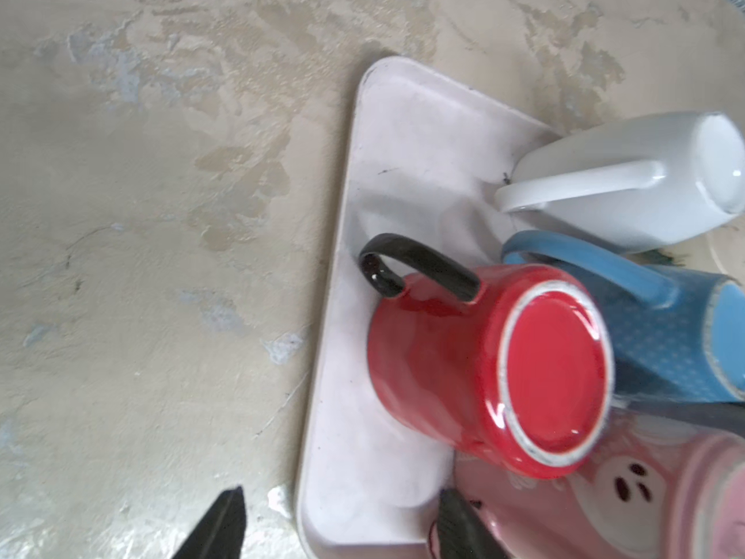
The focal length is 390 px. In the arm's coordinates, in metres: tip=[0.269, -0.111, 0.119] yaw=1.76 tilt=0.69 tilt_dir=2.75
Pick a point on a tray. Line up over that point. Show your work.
Tray: pixel (408, 158)
Spot straight below the gripper: (257, 380)
Error right in the picture: about 0.086 m
Error up in the picture: about 0.116 m
Picture right, in the arm's axes = (cos(yaw), sin(yaw)) = (cos(1.76), sin(1.76)) = (-0.188, 0.982)
Picture up, in the arm's axes = (-sin(yaw), cos(yaw)) = (-0.982, -0.188)
Move = error right * picture right + error up * picture up = 0.086 * (-0.188, 0.982) + 0.116 * (-0.982, -0.188) = (-0.130, 0.063) m
Target = tip + move = (0.269, -0.111) + (-0.130, 0.063) = (0.139, -0.048) m
Distance to move = sqrt((-0.130)^2 + 0.063^2) = 0.144 m
Lined up before the move (within 0.02 m)? 0.144 >= 0.02, so no
